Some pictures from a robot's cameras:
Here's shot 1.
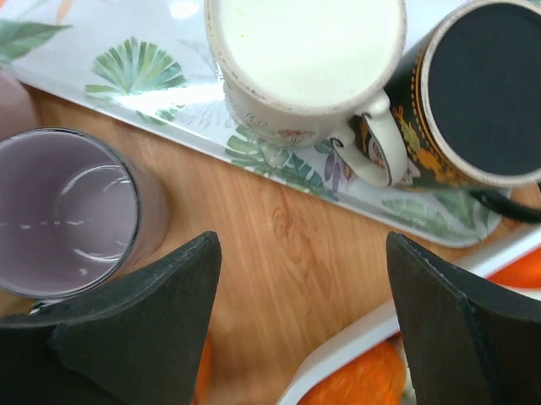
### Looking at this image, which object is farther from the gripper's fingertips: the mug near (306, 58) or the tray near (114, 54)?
tray

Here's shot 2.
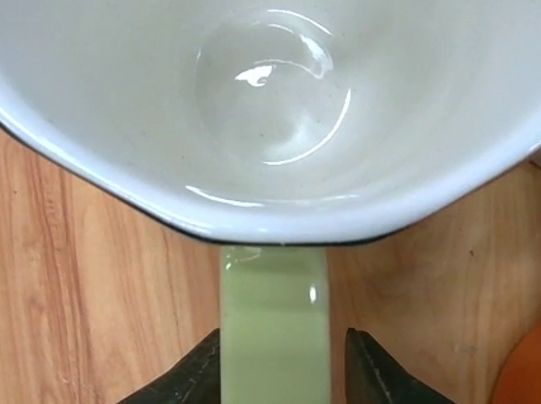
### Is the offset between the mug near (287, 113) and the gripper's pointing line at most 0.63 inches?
nope

